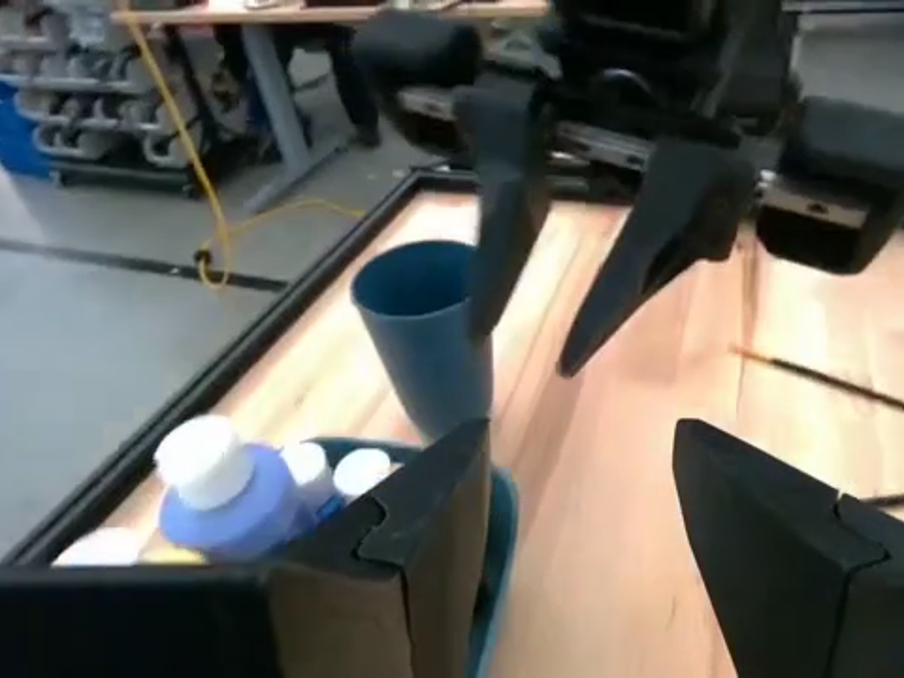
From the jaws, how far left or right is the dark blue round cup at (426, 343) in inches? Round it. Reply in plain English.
Taken left-right from the claw, the dark blue round cup at (426, 343) is located 3 in left.
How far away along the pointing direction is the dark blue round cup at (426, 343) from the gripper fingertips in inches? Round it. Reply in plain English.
Moving straight along its axis, the tool tip reaches the level of the dark blue round cup at (426, 343) after 9 in.
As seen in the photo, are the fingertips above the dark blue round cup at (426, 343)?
No.
